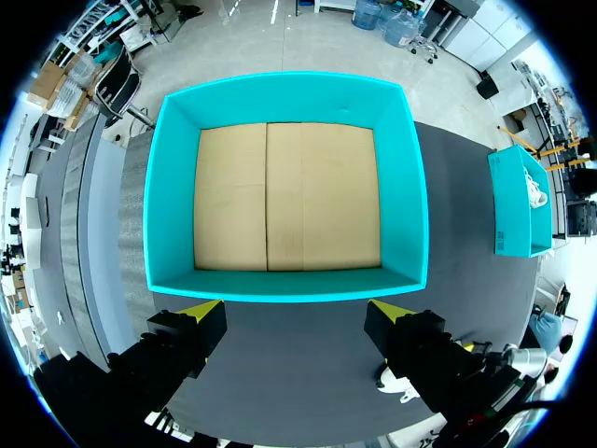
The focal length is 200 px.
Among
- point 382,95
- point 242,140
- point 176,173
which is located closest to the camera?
point 382,95

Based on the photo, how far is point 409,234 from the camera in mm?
246

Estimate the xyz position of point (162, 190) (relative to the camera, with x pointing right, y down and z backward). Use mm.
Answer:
(-204, -57, -245)

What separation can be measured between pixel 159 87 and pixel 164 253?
0.494 metres

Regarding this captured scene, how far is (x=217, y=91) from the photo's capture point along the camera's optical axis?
0.758ft

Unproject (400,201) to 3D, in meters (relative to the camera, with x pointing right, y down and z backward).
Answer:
(0.158, -0.042, -0.270)

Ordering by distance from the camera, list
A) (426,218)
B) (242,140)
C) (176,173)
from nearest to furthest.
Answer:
(426,218), (176,173), (242,140)

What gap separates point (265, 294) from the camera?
0.213m

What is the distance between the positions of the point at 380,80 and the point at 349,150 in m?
0.154

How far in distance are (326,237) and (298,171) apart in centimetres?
12.9

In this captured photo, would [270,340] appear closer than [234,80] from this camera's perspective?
No

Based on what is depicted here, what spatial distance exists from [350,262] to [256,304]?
0.623 ft

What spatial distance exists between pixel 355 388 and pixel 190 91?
684 millimetres

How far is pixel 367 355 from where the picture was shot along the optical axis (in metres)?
0.348

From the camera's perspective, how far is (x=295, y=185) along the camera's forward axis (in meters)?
0.345

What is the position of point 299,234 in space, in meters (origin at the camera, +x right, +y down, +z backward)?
(0.005, 0.011, -0.345)

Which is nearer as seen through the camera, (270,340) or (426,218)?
(426,218)

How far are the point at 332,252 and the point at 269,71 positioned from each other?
42.3 centimetres

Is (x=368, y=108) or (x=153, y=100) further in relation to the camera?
(x=153, y=100)

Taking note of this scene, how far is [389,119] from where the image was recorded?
0.269 metres

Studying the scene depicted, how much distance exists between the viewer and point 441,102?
13.59 inches

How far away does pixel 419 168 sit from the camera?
0.696 ft

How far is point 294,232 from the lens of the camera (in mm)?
345
